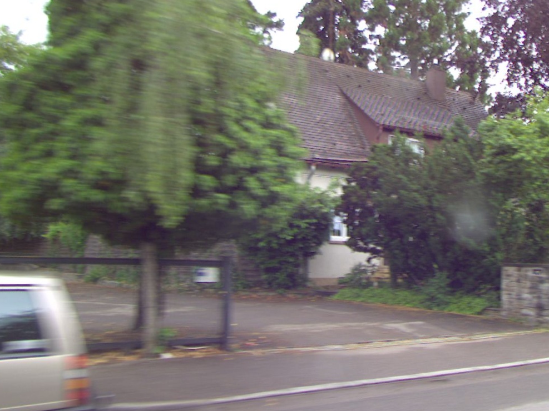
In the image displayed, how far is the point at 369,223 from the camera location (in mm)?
15280

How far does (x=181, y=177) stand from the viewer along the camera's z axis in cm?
651

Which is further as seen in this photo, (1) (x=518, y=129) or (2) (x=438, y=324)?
(1) (x=518, y=129)

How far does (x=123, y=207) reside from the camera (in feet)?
23.5

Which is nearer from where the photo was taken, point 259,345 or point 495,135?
point 259,345

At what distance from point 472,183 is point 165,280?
738 cm

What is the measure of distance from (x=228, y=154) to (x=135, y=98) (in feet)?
4.34

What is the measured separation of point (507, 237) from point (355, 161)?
5.62 m

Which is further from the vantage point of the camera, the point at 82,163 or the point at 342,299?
the point at 342,299

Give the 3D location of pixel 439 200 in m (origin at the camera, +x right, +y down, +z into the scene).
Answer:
(4.02, -0.12, 13.00)

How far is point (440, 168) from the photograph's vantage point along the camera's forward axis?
513 inches

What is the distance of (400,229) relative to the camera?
14.6 metres

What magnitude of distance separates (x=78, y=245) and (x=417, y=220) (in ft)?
59.4

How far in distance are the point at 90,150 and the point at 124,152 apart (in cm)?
42

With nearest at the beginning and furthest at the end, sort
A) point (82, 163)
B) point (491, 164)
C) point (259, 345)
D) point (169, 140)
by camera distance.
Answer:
point (169, 140), point (82, 163), point (259, 345), point (491, 164)

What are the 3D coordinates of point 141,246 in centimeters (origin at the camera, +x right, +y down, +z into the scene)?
(-203, 63, 884)

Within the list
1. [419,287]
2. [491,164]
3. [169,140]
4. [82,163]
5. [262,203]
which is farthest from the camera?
[419,287]

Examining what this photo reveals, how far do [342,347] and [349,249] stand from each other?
36.6ft

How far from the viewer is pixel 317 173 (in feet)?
64.0

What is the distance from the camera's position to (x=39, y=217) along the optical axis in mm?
8820

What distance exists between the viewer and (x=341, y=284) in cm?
1892

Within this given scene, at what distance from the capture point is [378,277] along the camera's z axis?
1728 centimetres

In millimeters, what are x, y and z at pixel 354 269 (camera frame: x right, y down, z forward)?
(2555, 1964, 17160)
